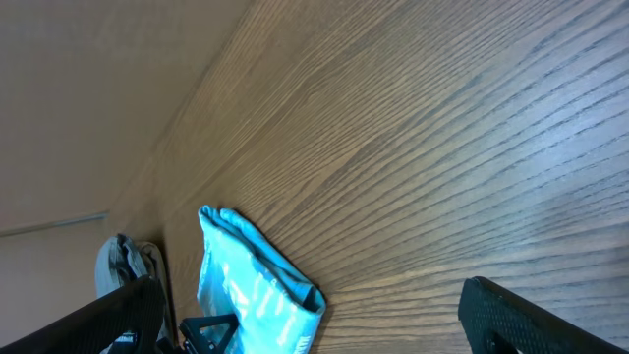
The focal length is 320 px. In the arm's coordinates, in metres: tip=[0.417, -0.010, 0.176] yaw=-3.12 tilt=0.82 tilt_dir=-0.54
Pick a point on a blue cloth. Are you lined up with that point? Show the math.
Blue cloth: at (254, 286)
Spot straight below the gripper: (485, 218)
Offset right in the image: about -0.252 m
Offset up in the image: about -0.111 m
Image right, in the arm's axes = (cos(yaw), sin(yaw)) = (cos(-3.12), sin(-3.12)) = (-1.000, -0.022)
Image up, in the arm's axes = (-sin(yaw), cos(yaw)) = (0.022, -1.000)
Move = offset right * image right + offset up * image up = -0.252 * (-1.000, -0.022) + (-0.111) * (0.022, -1.000) = (0.250, 0.117) m
Goal = tip + move = (0.417, -0.010) + (0.250, 0.117) = (0.667, 0.107) m
Length of the move = sqrt(0.250^2 + 0.117^2) = 0.276 m
Lined up (within 0.02 m)? 0.276 >= 0.02, so no
